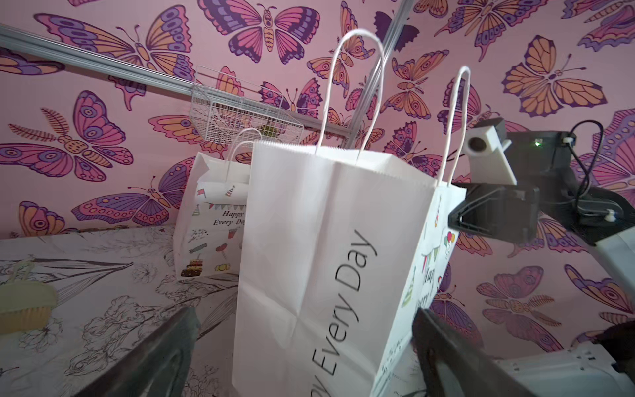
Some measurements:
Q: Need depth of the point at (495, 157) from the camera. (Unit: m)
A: Depth: 0.292 m.
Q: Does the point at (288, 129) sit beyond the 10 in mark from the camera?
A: yes
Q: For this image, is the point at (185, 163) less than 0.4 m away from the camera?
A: no
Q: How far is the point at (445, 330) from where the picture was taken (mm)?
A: I'd estimate 80 mm.
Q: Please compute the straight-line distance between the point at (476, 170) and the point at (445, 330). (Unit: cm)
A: Just about 31.9 cm.
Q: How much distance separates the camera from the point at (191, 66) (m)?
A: 0.563 m.
